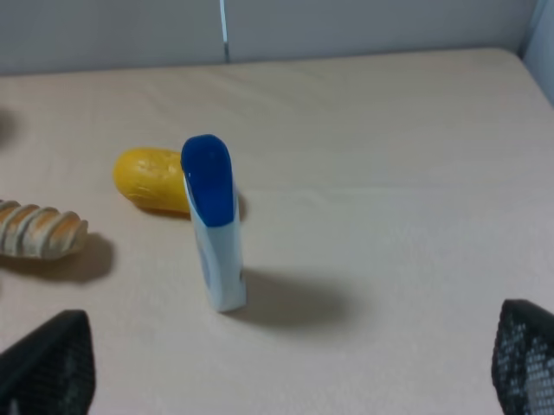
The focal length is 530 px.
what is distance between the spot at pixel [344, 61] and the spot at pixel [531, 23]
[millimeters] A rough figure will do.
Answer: 260 mm
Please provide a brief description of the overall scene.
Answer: An upright white object with a blue top stands on a pale, flat surface, with a rounded yellow object behind it. A ridged cream and brown object lies at the left edge. Grey panels form the background, and the right side of the surface is largely empty.
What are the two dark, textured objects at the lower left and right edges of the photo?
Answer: Gripper fingers
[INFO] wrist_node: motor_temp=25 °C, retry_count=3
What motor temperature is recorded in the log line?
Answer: The recorded motor temperature is 25 °C.
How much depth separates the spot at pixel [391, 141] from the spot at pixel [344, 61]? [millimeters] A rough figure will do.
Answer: 96 mm
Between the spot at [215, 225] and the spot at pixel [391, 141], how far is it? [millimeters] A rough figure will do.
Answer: 308 mm
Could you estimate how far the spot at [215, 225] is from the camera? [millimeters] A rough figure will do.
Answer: 360 mm
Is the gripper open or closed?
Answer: Open
